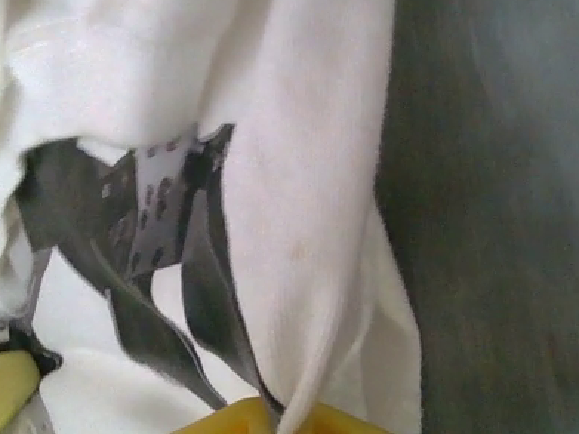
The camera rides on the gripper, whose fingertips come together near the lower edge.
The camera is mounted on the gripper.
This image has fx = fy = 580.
To face the t-shirt at pixel 252,22 head-on, the hand should translate 7 millimeters to the left and 57 millimeters up.
The gripper's remaining advance to be level with the t-shirt at pixel 252,22 is 41 millimeters.
